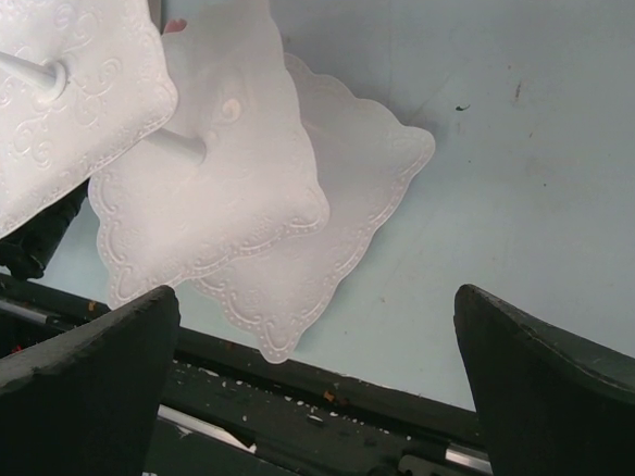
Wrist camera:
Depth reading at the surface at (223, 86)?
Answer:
Approx. 336 mm.
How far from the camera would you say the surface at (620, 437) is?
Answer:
Approx. 67 mm.
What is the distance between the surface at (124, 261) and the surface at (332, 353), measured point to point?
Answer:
Approx. 196 mm.
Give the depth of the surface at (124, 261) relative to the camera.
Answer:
Approx. 366 mm.
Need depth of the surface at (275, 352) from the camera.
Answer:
Approx. 429 mm.
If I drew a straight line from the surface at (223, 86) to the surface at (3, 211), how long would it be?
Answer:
Approx. 164 mm.
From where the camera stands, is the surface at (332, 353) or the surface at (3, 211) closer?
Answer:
The surface at (3, 211).
